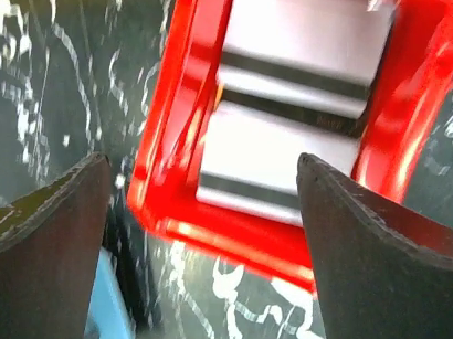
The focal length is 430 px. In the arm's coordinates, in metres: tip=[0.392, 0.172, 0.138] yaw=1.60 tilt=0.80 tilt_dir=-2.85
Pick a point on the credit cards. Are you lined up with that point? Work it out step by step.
Credit cards: at (298, 101)
Spot straight below the gripper: (256, 123)
Gap right in the picture ≈ 0.024 m
Gap up in the picture ≈ 0.013 m
Picture right, in the arm's axes = (cos(yaw), sin(yaw)) = (cos(1.60), sin(1.60)) = (-0.029, 1.000)
Picture up, in the arm's axes = (-sin(yaw), cos(yaw)) = (-1.000, -0.029)
Move = gap right × picture right + gap up × picture up = 0.024 × (-0.029, 1.000) + 0.013 × (-1.000, -0.029) = (-0.014, 0.024) m
New position = tip + move = (0.392, 0.172) + (-0.014, 0.024) = (0.378, 0.196) m
Length of the move = √((-0.014)² + 0.024²) = 0.028 m
Lined up (within 0.02 m)? 0.028 ≥ 0.02, so no
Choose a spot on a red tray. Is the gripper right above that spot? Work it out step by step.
Red tray: at (182, 116)
Spot straight below the gripper: (256, 123)
Gap right in the picture ≈ -0.035 m
Gap up in the picture ≈ 0.007 m
Picture right, in the arm's axes = (cos(yaw), sin(yaw)) = (cos(1.60), sin(1.60)) = (-0.029, 1.000)
Picture up, in the arm's axes = (-sin(yaw), cos(yaw)) = (-1.000, -0.029)
Move = gap right × picture right + gap up × picture up = -0.035 × (-0.029, 1.000) + 0.007 × (-1.000, -0.029) = (-0.006, -0.035) m
New position = tip + move = (0.392, 0.172) + (-0.006, -0.035) = (0.386, 0.137) m
Length of the move = √((-0.006)² + (-0.035)²) = 0.036 m
Lined up (within 0.02 m)? 0.036 ≥ 0.02, so no
